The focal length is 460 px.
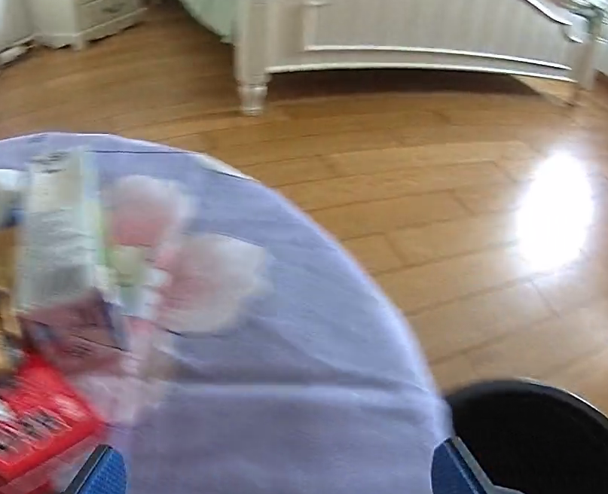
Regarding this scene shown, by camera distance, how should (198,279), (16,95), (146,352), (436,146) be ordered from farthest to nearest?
1. (16,95)
2. (436,146)
3. (198,279)
4. (146,352)

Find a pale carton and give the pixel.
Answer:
[60,233]

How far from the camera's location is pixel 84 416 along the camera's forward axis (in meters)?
0.147

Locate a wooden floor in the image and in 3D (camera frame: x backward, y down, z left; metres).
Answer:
(403, 202), at (-1.237, -0.126, -0.268)

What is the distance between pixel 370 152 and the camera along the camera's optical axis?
1.416m

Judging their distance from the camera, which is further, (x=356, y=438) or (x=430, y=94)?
(x=430, y=94)

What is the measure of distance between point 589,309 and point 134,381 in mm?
1172

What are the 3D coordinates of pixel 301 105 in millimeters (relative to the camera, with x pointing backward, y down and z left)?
(-1616, -510, 4)

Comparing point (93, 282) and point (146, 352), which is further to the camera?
point (146, 352)

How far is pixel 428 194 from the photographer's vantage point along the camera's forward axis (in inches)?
50.37

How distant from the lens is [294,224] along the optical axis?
25.7 centimetres

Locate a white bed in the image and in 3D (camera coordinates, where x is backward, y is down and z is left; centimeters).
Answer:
(426, 22), at (-157.5, -86.4, -46.2)

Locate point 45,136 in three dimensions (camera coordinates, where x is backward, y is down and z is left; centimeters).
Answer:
(-31.7, -9.4, 19.8)

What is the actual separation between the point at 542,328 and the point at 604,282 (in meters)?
0.356

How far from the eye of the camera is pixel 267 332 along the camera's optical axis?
0.664 feet

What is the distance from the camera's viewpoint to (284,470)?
0.516 ft

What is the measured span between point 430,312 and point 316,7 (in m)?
1.047

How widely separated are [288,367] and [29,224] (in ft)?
0.448

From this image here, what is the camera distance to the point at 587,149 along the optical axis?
176.7 cm

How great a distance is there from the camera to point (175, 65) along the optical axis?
6.151ft

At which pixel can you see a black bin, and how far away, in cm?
(552, 437), 32.1 cm
